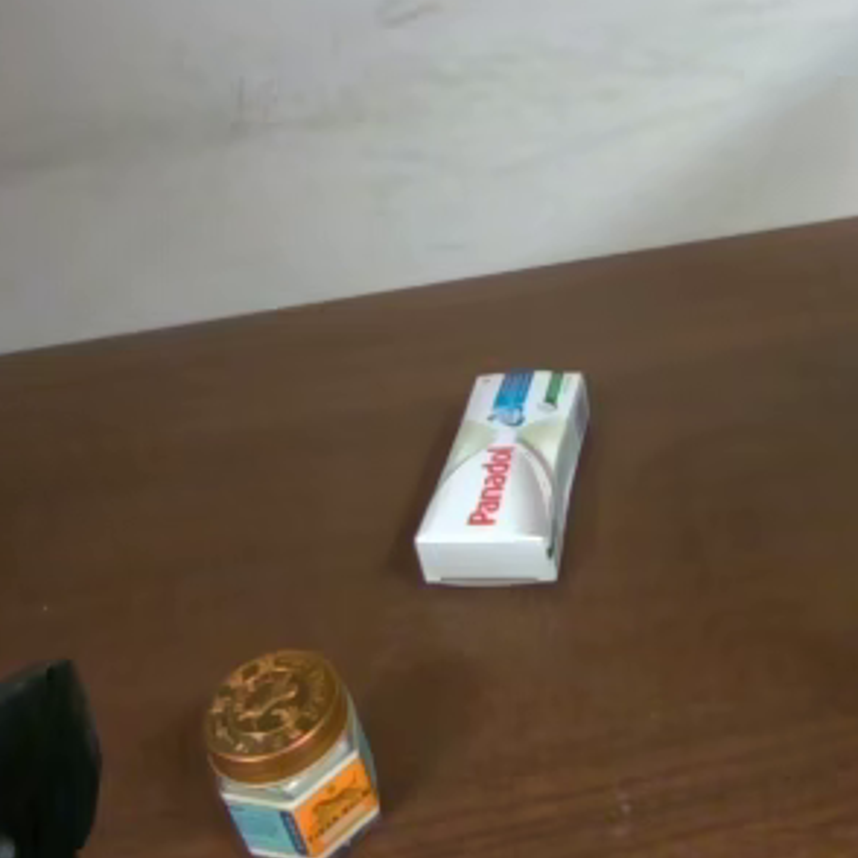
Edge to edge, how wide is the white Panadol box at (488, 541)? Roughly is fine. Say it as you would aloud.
five centimetres
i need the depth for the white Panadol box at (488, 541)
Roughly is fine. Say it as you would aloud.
thirty-five centimetres
